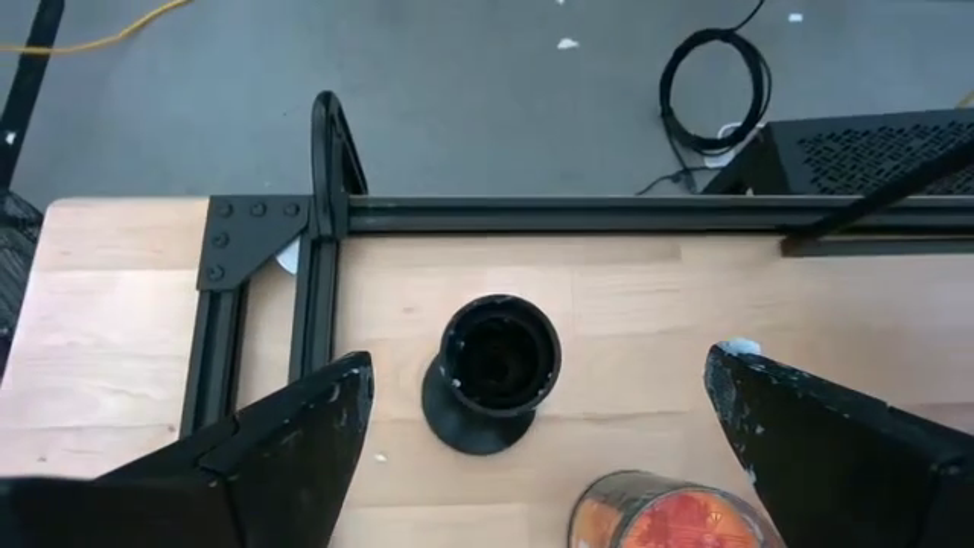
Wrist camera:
Aligning the TCP with the candle stick holder at pixel [490, 370] requires a shift to the left.
Judging by the wrist camera, the tool tip reaches alignment with the candle stick holder at pixel [490, 370] by moving down.
Moving straight along its axis, the tool tip reaches the level of the candle stick holder at pixel [490, 370] after 4.2 centimetres.
